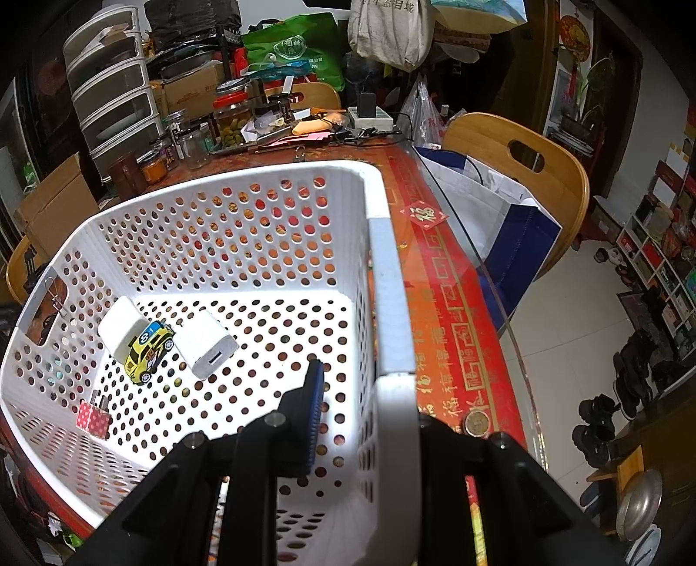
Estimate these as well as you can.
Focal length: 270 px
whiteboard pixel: no whiteboard visible
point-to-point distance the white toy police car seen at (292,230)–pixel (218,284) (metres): no white toy police car in view
